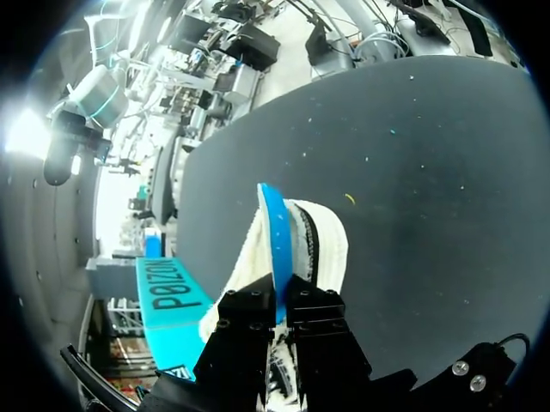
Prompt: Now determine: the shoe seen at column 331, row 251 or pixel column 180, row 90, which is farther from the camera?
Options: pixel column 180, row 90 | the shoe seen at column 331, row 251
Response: pixel column 180, row 90

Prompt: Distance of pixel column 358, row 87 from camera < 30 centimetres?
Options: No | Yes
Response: Yes

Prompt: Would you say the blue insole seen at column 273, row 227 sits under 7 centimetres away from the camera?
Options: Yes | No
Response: No

